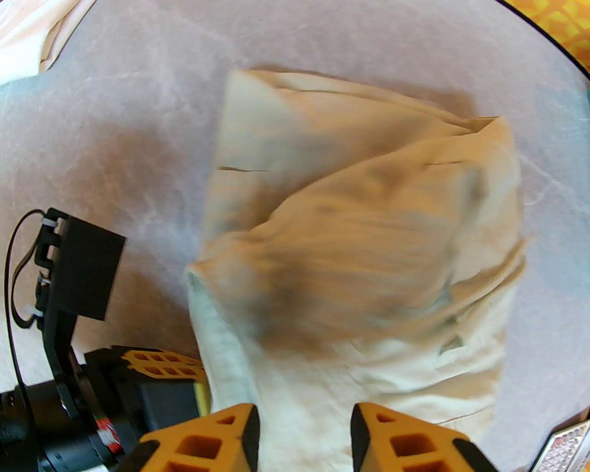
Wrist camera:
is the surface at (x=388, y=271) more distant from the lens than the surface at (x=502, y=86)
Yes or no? No
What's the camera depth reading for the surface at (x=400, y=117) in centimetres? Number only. 19.7
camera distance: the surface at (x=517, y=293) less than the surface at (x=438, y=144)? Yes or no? No
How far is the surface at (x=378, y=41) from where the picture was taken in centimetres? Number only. 20.5
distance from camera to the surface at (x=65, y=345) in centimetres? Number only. 11.4
